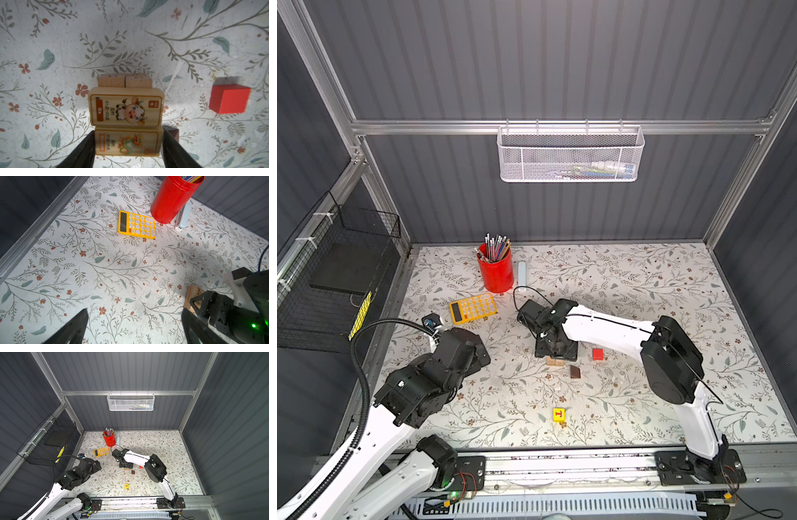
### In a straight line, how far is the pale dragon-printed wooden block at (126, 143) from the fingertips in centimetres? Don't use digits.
one centimetre

